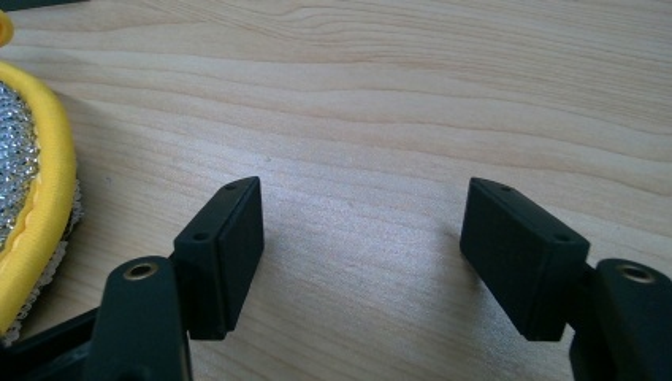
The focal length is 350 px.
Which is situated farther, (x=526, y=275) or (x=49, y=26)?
(x=49, y=26)

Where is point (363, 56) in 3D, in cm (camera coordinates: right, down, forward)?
(1.2, -5.9, 15.1)

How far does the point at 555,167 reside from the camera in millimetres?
126

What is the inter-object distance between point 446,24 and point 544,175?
0.085 meters

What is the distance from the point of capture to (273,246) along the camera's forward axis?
11.0 cm

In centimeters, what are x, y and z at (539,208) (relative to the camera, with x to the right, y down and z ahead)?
(4.5, 0.4, 7.5)

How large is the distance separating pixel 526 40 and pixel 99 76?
189 mm

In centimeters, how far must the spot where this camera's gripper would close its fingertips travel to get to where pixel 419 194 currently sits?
2.2

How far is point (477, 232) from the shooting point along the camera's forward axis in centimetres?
8.6

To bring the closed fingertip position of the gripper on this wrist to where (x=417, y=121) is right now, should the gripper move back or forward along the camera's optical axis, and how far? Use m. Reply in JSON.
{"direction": "forward", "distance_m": 0.022}

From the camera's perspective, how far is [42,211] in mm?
87

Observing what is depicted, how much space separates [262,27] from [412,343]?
14.5 cm

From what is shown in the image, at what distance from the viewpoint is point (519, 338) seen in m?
0.097

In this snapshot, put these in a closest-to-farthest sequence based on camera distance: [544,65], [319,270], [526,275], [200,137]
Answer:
[526,275]
[319,270]
[200,137]
[544,65]

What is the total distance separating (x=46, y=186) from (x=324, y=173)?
3.12 inches

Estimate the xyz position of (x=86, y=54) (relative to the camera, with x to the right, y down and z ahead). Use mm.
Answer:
(-109, -59, 149)

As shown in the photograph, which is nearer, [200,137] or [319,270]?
[319,270]

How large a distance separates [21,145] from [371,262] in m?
0.105

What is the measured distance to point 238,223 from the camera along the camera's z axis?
74 millimetres

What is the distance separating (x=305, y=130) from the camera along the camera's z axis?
5.16 inches

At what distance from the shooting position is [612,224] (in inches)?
4.55

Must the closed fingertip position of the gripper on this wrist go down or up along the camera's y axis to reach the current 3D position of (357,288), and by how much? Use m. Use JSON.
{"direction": "down", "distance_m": 0.023}

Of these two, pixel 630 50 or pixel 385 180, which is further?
pixel 630 50

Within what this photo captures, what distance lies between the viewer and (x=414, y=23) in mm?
163

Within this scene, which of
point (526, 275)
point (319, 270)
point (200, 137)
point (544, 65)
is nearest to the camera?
point (526, 275)

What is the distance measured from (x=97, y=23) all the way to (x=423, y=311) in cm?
18.7

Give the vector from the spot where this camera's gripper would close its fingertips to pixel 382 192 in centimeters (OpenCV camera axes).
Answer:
(0.8, -0.6, 0.7)
